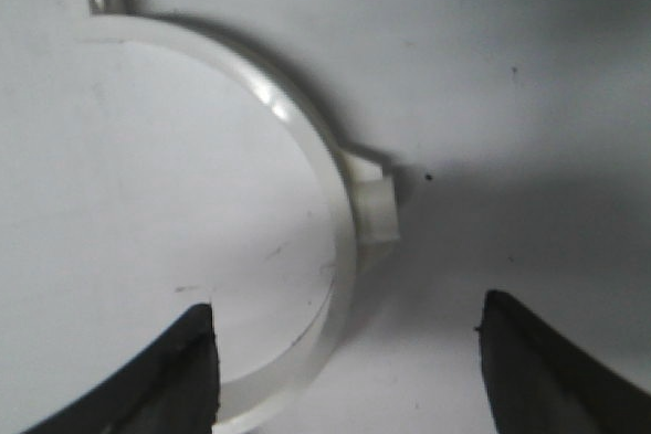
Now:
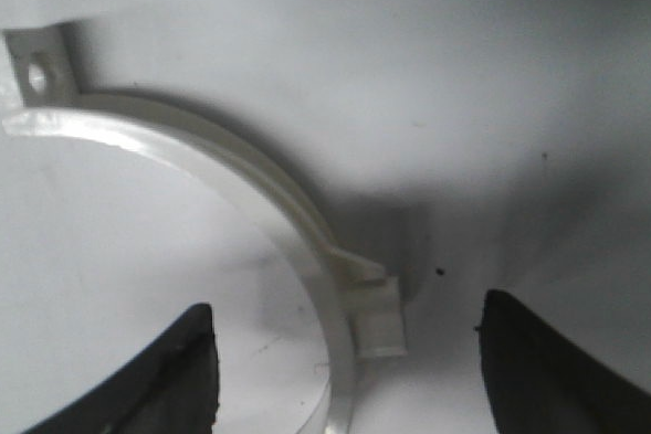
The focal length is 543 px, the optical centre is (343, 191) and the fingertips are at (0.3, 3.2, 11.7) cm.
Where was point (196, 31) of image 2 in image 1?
out of view
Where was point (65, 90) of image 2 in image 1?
[118, 10]
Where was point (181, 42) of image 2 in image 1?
out of view
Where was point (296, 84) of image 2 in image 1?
[307, 10]
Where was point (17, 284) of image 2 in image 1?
[64, 192]
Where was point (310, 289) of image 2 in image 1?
[323, 188]
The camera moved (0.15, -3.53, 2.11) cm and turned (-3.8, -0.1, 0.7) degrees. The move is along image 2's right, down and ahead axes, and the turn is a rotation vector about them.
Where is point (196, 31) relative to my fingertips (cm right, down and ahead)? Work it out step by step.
Same point in image 1: out of view, so can't triangulate
Depth by eye ≈ 12.6 cm
Right of the camera = (x − centre x) × depth / focal length = (196 − 343) × 12.6 / 543 = -3.4 cm
Down from the camera = (y − centre y) × depth / focal length = (31 − 191) × 12.6 / 543 = -3.7 cm
Offset = (right, down, depth) − fingertips = (-3.4, -3.7, 12.6) − (0.3, 3.2, 11.7) = (-3.7, -6.9, 0.9) cm
Would closing now pinch that exact spot? no
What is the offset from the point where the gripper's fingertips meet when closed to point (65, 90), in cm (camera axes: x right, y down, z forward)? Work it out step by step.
Same point in image 1: (118, 10)
Lens distortion: small
Without the rotation = (118, 10) rotated by (3.8, 0.1, -0.7) degrees = (111, -28)
Shift in y = -28 − 90 = -118 px
Pixels from centre = -28 − 191 = -219 px
Depth = (focal length × move down − pixels from centre × move ahead) / shift = (543 × (-3.53) − (-219) × 2.11) / (-118) = (-1916.79 − (-462.09)) / (-118) = -1454.7 / (-118) = 12.3 cm
Right of the camera = (x − centre x) × depth / focal length = (65 − 343) × 12.3 / 543 = -6.3 cm
Down from the camera = (y − centre y) × depth / focal length = (90 − 191) × 12.3 / 543 = -2.3 cm
Offset = (right, down, depth) − fingertips = (-6.3, -2.3, 12.3) − (0.3, 3.2, 11.7) = (-6.6, -5.5, 0.6) cm
Would closing now pinch that exact spot? no
